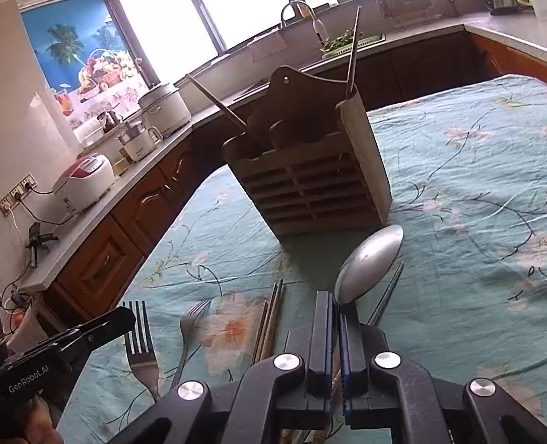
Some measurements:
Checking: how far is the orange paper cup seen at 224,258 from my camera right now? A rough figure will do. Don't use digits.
No orange paper cup in this image
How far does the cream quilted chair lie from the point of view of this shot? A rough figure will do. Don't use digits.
No cream quilted chair visible
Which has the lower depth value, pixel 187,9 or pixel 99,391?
Pixel 99,391
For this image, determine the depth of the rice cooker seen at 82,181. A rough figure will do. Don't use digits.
Forty-five inches
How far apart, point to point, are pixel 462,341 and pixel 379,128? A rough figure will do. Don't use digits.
Sixteen inches
